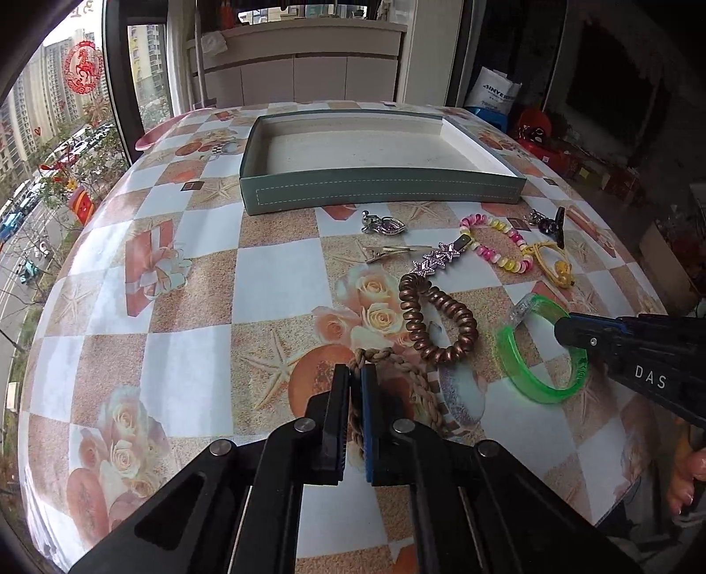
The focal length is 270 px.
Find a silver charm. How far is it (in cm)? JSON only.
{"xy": [388, 226], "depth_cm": 20.6}
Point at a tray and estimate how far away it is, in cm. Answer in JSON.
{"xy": [317, 158], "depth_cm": 27.6}
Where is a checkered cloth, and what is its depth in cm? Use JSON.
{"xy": [192, 321], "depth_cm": 14.9}
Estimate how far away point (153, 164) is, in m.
0.267
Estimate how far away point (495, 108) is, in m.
1.224
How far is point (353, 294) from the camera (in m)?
0.169
